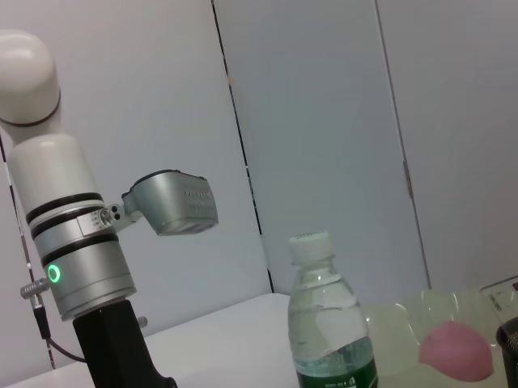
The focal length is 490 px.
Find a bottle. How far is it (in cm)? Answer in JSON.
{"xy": [329, 341], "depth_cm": 34.6}
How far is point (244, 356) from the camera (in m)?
0.65
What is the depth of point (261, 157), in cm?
89.1
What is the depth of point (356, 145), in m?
0.67
